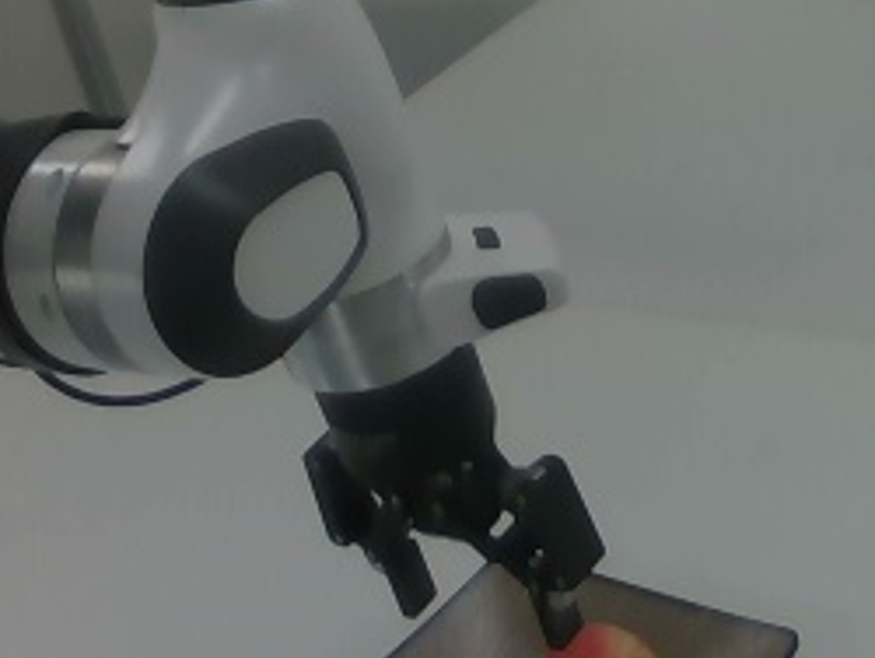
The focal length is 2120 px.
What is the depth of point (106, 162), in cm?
80.4
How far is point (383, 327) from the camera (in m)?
0.897
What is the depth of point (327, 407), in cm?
93.8
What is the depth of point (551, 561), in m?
0.965
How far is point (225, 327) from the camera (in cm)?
79.6
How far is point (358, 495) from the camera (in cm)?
104.8
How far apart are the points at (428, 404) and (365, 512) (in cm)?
13.7
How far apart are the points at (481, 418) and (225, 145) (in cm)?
20.1
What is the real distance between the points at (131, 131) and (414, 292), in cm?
14.2
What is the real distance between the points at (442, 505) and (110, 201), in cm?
23.9
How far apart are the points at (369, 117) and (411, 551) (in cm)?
26.8
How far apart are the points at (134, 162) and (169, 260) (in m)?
0.045
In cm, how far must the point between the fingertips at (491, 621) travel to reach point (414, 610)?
4.4
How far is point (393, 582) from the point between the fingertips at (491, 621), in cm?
5.2
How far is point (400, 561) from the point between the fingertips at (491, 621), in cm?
5.4
